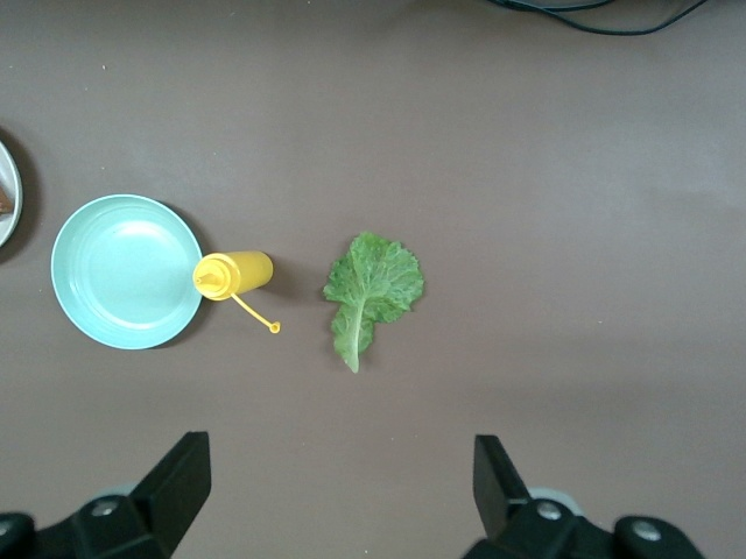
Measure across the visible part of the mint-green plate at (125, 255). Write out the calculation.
True size ~ 19.8 cm
Edge pixels: (126, 195), (126, 348)
Size in the image = 348 - 195 = 153 px
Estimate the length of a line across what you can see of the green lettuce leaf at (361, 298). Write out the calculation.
True size ~ 14.0 cm
Edge pixels: (333, 332), (404, 248)
Size in the image = sqrt((404 - 333)**2 + (332 - 248)**2) = 110 px
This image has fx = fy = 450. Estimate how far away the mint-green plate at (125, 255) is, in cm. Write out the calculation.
Depth = focal length * true size / size in the image = 450 * 19.8 / 153 = 58.2 cm
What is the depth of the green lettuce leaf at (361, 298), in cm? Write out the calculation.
Depth = focal length * true size / size in the image = 450 * 14.0 / 110 = 57.3 cm
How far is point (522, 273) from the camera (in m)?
0.58
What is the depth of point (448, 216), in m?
0.58
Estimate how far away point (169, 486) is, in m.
0.12
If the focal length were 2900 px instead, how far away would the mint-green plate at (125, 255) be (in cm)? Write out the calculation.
Depth = focal length * true size / size in the image = 2900 * 19.8 / 153 = 375.3 cm
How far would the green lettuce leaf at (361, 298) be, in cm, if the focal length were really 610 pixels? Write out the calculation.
Depth = focal length * true size / size in the image = 610 * 14.0 / 110 = 77.6 cm
